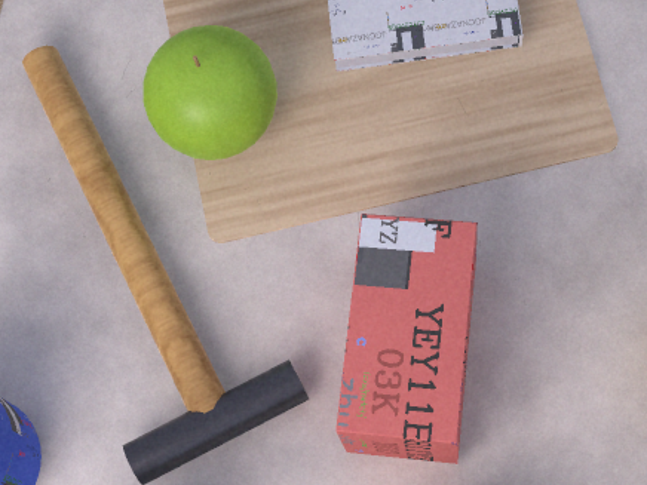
[request] Distance of the hammer near 155,297 from camera < 100 cm? Yes or no?
[reply] Yes.
[request] Q: distance between the surface at 628,28 and the hammer near 155,297? Answer in a sentence.
[reply] The segment joining the surface at 628,28 and the hammer near 155,297 has a length of 34.2 cm.
[request] Guess how far the surface at 178,438 is from the lens. Answer in a sentence.
[reply] From the viewpoint of this photo, the surface at 178,438 is 74.2 cm away.
